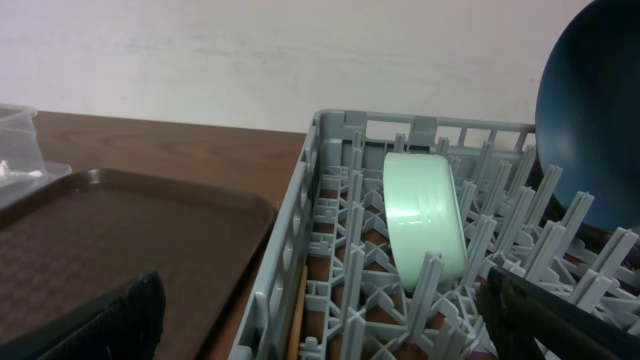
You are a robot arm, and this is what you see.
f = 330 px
Operator: How much approach distance remains between the fingertips and the grey rack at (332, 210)? In m, please. Answer in JSON.
Robot: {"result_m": 0.266}
Operator: What's the left-right separation from the fingertips to the grey rack? In m, please. Answer in JSON. Count right as positive.
Robot: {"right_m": 0.017}
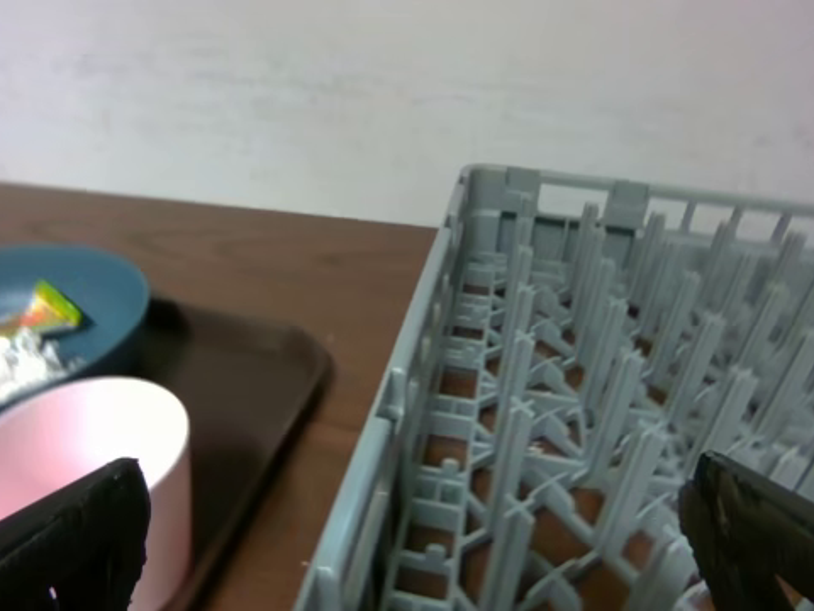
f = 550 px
Operator: How much approach distance remains between the fingertips and the pinkish cup? In m, please. Answer in JSON.
Robot: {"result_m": 0.117}
Operator: What's the left-right separation from the fingertips to the pinkish cup? In m, please. Answer in JSON. Use signs: + is right.
Robot: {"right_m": -0.132}
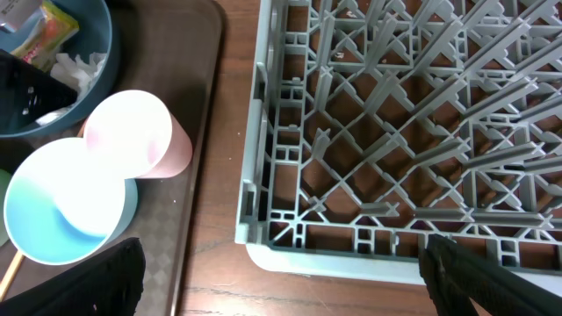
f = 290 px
Operator: How much approach distance remains between the fingertips and the pinkish cup? In m, please. Answer in JSON.
Robot: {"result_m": 0.185}
Operator: What's the left-right separation from the fingertips to the pinkish cup? In m, please. Answer in JSON. Use signs: + is right.
Robot: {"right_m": -0.138}
